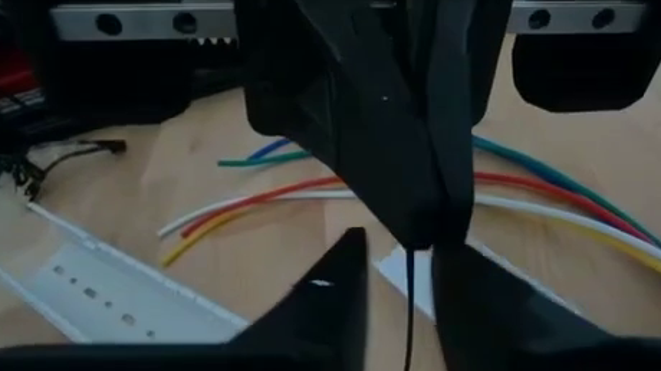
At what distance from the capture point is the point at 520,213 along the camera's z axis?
0.888 feet

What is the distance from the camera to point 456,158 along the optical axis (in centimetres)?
8.1

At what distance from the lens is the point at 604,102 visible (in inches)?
6.01

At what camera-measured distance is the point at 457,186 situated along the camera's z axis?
0.080m

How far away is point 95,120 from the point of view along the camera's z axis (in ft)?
0.481

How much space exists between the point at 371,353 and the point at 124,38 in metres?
0.187

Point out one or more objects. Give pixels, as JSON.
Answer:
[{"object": "cables", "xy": [515, 204]}, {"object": "ziptie", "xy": [410, 321]}]

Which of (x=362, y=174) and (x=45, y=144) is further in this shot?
(x=45, y=144)

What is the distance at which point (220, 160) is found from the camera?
409 mm

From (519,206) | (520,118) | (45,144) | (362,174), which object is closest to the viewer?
(362,174)

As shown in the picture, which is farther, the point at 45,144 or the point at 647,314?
the point at 45,144

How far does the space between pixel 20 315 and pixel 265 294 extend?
0.198 metres

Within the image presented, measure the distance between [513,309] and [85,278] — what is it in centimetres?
36.2

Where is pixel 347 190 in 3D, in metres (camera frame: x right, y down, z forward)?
(0.012, 0.003, 0.331)

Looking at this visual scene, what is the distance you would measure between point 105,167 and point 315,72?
0.405m

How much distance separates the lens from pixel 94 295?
34.1cm

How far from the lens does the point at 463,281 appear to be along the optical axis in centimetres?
7.7

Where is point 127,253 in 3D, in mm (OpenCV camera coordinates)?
(-155, 52, 363)
